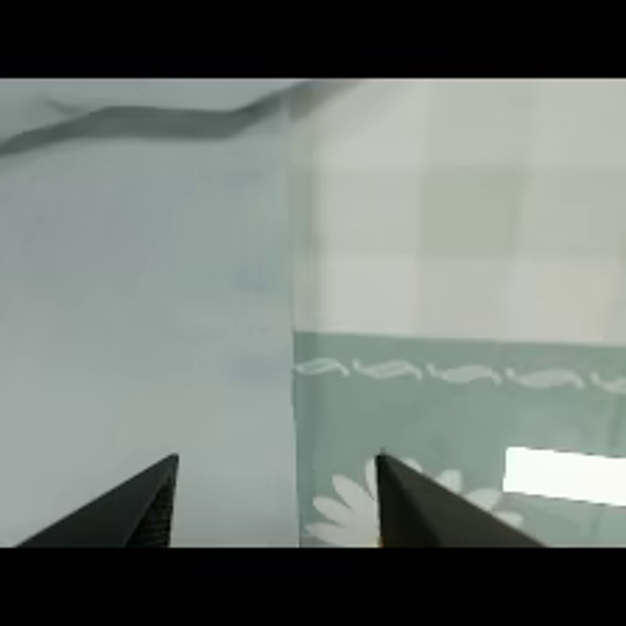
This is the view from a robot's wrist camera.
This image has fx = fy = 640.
Prompt: Assess if the point at (185, 526) is at a larger distance from the camera than the point at (563, 303).
Response: Yes

Prompt: Work out how far the point at (300, 278) is from the camera's viewpoint.
Response: Roughly 0.309 m

Prompt: Which is farther from the spot the photo was taken from, the point at (367, 350) or the point at (107, 512)?
Response: The point at (367, 350)

Prompt: Report the depth value at the point at (367, 191).
Response: Roughly 0.280 m

Prompt: In this picture, how far from the camera is the point at (88, 199)?
Response: Roughly 0.314 m

